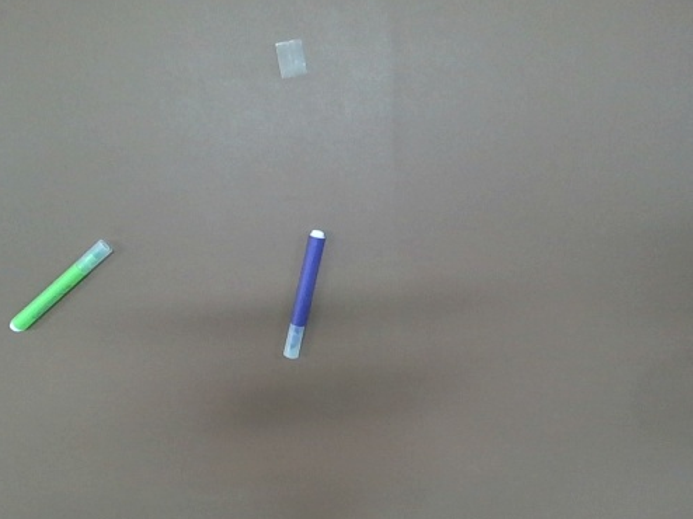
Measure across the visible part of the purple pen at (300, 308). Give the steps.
Real span ≈ 13.2 cm
Endpoints: (290, 358), (318, 231)
Apparent span = √((318 - 290)² + (358 - 231)²) = 130 px
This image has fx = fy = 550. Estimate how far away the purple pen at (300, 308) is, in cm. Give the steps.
Distance from the camera = focal length · real span / apparent span = 550 · 13.2 / 130 = 55.8 cm
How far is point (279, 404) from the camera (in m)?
0.580
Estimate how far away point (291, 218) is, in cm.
52.8
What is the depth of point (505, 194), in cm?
52.7
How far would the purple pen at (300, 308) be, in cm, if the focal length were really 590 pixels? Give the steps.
Distance from the camera = focal length · real span / apparent span = 590 · 13.2 / 130 = 59.9 cm
